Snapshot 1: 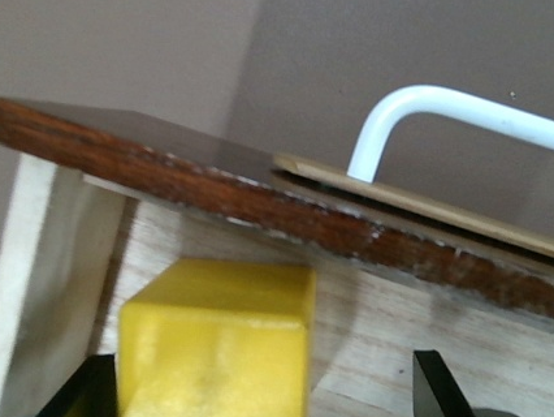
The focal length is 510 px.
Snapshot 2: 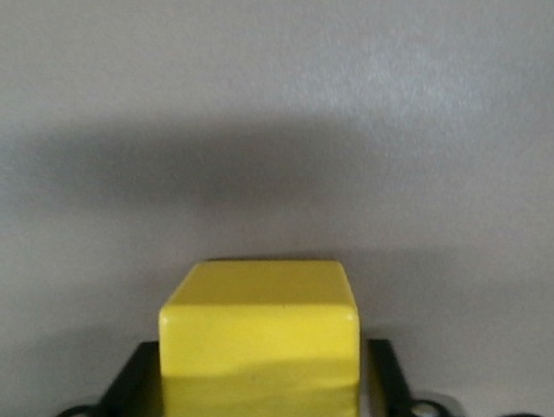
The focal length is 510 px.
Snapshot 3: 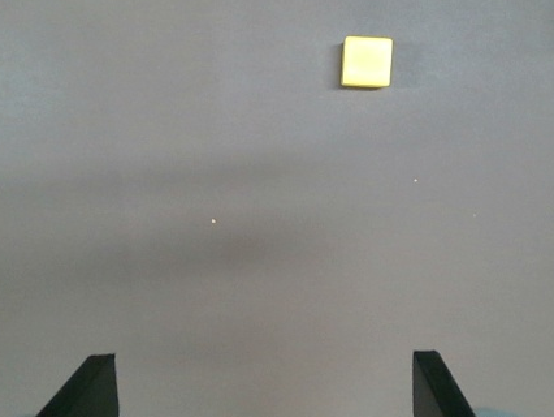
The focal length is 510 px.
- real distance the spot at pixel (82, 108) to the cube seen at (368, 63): 340 millimeters.
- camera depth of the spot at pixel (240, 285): 631 millimeters.
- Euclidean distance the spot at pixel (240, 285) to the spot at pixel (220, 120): 204 millimeters.
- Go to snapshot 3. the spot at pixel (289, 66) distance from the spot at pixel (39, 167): 328 millimeters.
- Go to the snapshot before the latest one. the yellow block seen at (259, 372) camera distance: 127 millimeters.
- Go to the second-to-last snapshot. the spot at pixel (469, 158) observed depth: 162 millimeters.
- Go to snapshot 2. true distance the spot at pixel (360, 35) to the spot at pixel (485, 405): 133 millimeters.
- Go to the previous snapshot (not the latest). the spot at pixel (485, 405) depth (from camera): 175 millimeters.
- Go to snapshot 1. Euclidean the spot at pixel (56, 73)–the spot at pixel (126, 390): 216 millimeters.
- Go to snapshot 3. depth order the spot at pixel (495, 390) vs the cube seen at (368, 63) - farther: The spot at pixel (495, 390).
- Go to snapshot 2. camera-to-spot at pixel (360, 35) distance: 157 millimeters.
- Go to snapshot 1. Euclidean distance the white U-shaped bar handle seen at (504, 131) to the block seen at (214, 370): 98 millimeters.
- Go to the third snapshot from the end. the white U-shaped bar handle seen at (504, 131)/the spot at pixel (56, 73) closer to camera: The white U-shaped bar handle seen at (504, 131).
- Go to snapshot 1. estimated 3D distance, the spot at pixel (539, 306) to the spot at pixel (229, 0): 227 millimeters.
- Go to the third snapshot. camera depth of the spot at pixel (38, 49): 592 millimeters.
